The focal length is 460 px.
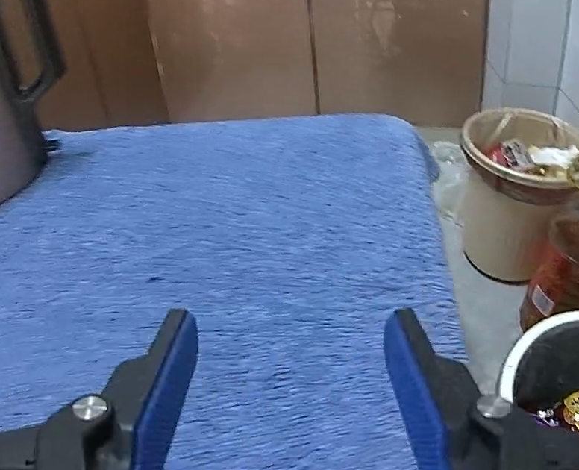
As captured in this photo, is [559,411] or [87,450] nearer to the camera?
[87,450]

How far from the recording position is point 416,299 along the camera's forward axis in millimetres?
279

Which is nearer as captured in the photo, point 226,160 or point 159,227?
point 159,227

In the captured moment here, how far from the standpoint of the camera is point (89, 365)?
26.4 cm

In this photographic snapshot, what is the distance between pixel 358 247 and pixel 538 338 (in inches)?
12.09

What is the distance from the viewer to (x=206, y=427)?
22.8 cm

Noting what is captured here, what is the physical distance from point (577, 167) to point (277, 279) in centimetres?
55.9

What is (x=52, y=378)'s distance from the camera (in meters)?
0.256

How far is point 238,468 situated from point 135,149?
1.217 feet

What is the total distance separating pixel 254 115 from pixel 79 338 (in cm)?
108.7

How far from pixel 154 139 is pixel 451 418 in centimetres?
47.3

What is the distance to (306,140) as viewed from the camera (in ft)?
1.484

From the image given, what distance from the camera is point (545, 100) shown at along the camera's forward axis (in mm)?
934

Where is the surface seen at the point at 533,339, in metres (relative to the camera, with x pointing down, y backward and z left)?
(0.126, -0.469, -0.281)

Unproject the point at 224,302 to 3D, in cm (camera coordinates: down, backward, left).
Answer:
(4.5, -29.7, 4.2)

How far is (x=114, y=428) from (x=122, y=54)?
3.735 ft

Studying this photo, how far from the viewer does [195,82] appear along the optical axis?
1238 millimetres

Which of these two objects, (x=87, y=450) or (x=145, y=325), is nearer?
(x=87, y=450)

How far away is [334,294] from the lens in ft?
0.963

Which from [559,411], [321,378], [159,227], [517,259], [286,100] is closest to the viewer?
[321,378]

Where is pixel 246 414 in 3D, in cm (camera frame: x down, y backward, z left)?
(9.7, -23.3, 2.3)

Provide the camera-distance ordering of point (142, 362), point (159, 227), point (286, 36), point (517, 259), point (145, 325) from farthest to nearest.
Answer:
point (286, 36), point (517, 259), point (159, 227), point (145, 325), point (142, 362)

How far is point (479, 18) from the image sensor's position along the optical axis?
0.993m
